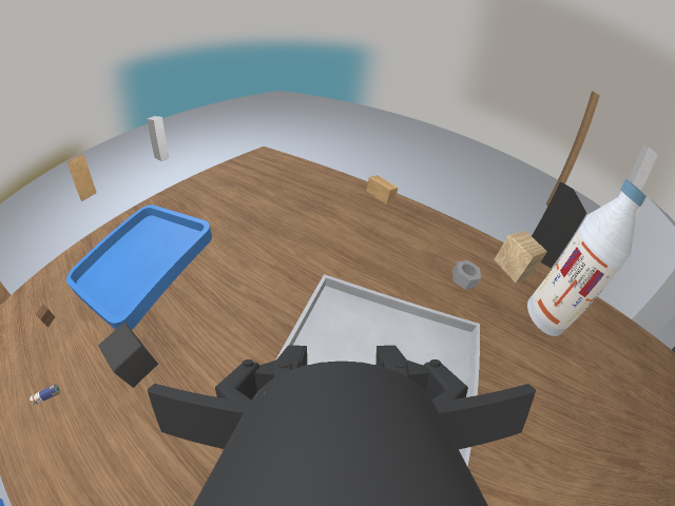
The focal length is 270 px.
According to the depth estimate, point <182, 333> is 0.219m from the camera.
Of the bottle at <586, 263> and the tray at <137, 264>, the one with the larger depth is the tray.
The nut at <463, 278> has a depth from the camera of 0.294m.
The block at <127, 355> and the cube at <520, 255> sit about 0.445m from each other.
